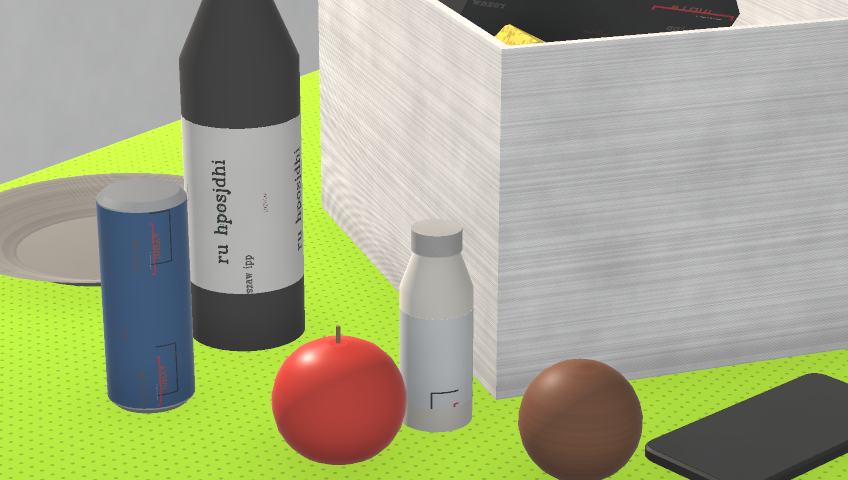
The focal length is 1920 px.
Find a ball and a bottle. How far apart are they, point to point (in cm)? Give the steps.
Ball: at (580, 420), depth ≈ 103.2 cm
Bottle: at (436, 329), depth ≈ 110.9 cm
Difference across the image ≈ 8.9 cm
Depth difference = 110.9 - 103.2 = 7.7 cm
Straight-line distance = sqrt(difference across the image^2 + depth difference^2) = sqrt(8.9^2 + 7.7^2) = 11.8 cm
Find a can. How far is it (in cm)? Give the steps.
Pixel: (146, 294)
Edge pixels: (140, 178), (150, 412)
Apparent size = sqrt((150 - 140)^2 + (412 - 178)^2) = 234 px
Real size ≈ 14.0 cm
Depth = focal length * real size / apparent size = 1920 * 14.0 / 234 = 114.9 cm
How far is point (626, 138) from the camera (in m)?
1.144
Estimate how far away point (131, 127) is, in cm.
176.9
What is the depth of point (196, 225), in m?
1.226
